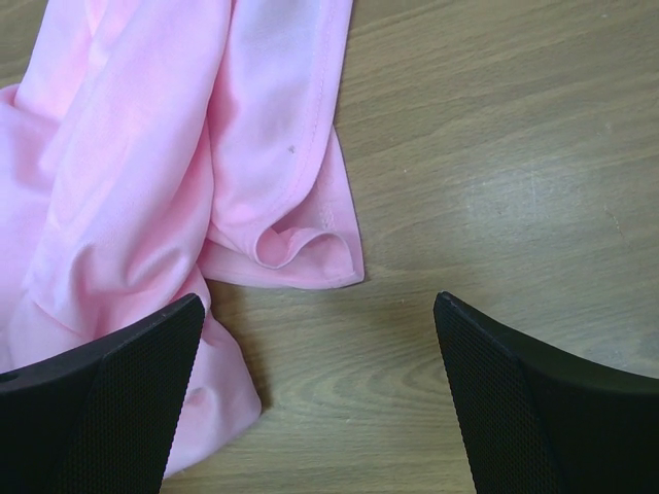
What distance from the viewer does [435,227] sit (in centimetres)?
21.3

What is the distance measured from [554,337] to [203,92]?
0.710 feet

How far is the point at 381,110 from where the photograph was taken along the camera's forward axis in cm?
22.2

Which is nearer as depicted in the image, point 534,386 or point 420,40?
point 534,386

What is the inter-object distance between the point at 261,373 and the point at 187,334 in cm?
11.3

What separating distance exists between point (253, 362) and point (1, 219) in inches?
6.64

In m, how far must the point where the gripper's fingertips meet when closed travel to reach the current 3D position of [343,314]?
0.079

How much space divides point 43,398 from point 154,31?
19.8 centimetres

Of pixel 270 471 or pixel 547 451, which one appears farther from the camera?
pixel 270 471

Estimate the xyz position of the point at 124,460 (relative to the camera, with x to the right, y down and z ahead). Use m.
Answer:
(-0.049, 0.050, 0.094)

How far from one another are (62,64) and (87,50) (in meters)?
0.019

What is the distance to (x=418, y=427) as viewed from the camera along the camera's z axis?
213 mm

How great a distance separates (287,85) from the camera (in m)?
0.224

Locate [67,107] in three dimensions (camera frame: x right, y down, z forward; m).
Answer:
(-0.168, -0.090, 0.253)

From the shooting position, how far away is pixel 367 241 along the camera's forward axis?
0.730ft

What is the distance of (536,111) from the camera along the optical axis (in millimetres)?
201

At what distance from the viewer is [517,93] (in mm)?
204

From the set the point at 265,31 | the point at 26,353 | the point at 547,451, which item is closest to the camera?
the point at 547,451

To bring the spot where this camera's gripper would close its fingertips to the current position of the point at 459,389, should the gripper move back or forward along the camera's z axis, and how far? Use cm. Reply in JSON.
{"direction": "back", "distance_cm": 2.8}

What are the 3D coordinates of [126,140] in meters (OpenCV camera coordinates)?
(-0.104, -0.055, 0.202)

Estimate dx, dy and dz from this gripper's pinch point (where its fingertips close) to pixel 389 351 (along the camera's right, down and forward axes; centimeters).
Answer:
(3.7, 3.6, 6.9)

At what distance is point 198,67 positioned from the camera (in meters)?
0.208

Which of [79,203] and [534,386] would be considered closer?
[534,386]

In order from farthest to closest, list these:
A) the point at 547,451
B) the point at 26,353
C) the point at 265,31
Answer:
the point at 265,31 > the point at 26,353 > the point at 547,451

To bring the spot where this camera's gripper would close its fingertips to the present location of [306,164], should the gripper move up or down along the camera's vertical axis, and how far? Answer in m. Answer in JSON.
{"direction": "up", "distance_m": 0.067}

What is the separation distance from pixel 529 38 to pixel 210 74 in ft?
0.541

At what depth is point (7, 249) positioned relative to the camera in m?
0.234
